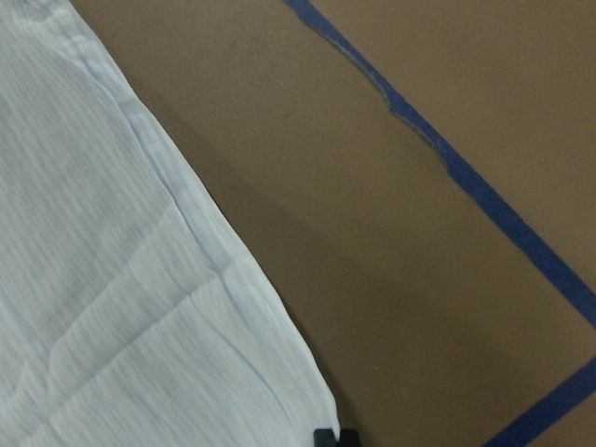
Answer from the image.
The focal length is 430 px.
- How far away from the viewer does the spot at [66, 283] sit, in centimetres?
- 22.8 cm
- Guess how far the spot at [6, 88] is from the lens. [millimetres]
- 252 mm
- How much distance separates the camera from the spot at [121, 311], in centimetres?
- 21.9 cm
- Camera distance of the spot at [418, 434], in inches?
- 7.4 in
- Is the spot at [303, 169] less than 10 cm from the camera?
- Nope
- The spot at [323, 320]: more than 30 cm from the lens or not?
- Nope
